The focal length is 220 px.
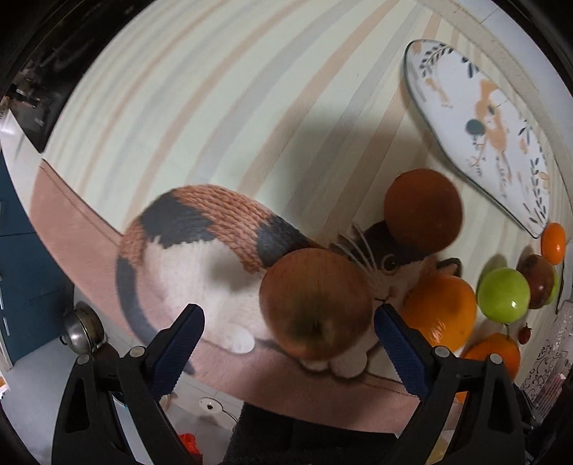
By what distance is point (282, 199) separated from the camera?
0.428ft

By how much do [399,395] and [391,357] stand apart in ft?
0.379

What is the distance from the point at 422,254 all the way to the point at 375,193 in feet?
0.184

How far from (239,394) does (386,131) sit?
0.225 meters

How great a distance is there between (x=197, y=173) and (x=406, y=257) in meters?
0.150

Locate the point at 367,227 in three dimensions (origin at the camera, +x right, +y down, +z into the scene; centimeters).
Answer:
(5.0, -1.0, 13.3)

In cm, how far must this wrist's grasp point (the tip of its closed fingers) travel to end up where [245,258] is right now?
3.6

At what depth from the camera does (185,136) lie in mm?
125

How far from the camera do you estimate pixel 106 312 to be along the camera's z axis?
13.3 centimetres

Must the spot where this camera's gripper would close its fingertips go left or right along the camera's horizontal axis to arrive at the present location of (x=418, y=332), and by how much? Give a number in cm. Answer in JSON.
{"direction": "right", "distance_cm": 5.6}

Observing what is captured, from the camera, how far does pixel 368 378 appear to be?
14.1cm

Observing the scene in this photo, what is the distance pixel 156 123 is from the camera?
0.124 m

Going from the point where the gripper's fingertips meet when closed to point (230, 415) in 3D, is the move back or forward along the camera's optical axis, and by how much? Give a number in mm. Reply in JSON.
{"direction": "forward", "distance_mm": 626}

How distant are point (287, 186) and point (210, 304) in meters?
0.090

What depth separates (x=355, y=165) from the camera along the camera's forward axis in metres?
0.130

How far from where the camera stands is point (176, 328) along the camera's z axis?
0.079m

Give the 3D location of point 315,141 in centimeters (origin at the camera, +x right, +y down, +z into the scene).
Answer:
(1.7, -6.4, 12.8)

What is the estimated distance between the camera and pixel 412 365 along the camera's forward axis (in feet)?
0.215

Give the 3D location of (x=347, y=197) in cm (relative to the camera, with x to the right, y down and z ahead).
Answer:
(3.7, -2.8, 13.1)

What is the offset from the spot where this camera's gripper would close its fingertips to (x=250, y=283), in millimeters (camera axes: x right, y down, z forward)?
(-23, -9, 3)

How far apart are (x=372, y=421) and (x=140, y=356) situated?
0.675 feet

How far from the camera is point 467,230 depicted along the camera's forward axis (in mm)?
135
